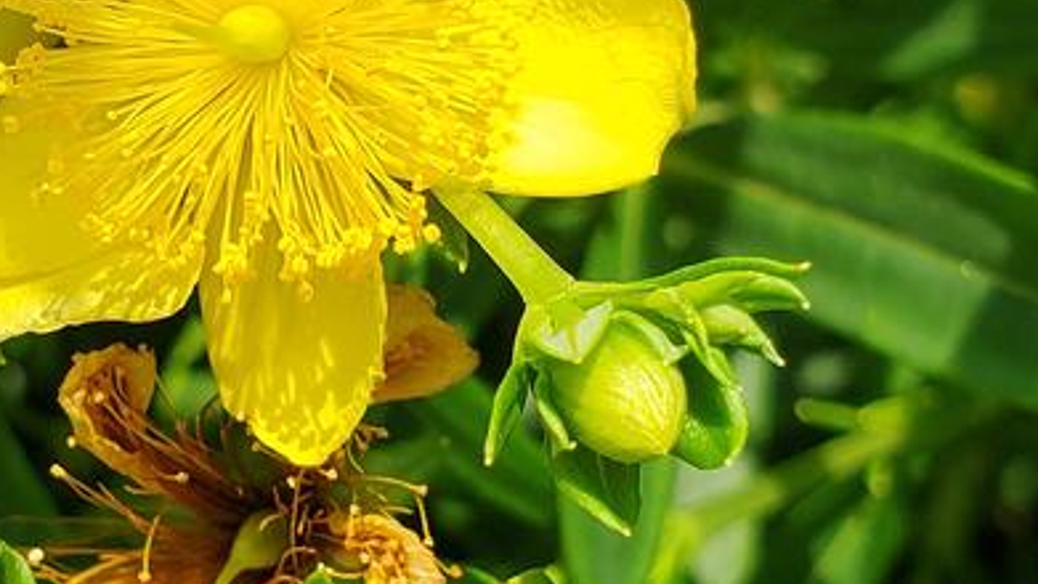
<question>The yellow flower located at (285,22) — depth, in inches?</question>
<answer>5.6 in</answer>
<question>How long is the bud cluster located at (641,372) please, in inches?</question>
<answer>0.5 in</answer>
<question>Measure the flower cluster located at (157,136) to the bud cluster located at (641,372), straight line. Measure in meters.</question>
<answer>0.023 m</answer>
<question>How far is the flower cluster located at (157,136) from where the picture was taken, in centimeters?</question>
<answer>13.9 cm</answer>
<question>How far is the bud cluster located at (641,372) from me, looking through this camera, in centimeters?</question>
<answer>12.5 cm</answer>
